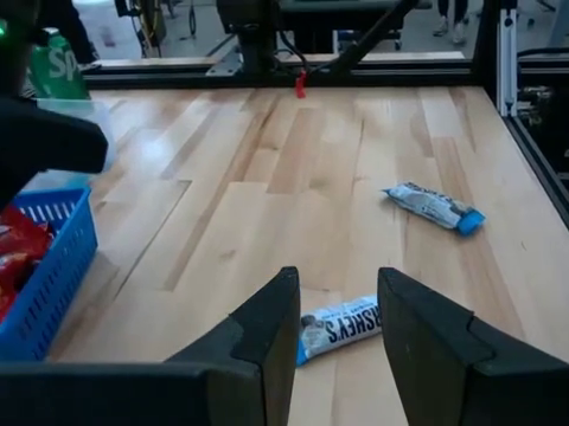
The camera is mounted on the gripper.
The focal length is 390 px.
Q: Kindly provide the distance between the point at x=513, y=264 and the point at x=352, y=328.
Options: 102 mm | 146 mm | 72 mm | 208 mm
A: 146 mm
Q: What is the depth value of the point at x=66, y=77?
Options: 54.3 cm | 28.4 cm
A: 54.3 cm
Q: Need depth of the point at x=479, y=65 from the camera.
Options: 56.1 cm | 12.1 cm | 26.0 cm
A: 56.1 cm
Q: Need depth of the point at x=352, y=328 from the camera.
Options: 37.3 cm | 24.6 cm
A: 24.6 cm
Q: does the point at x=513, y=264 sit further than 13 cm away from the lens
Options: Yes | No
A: Yes
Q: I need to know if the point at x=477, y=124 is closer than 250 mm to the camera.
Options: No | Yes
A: No
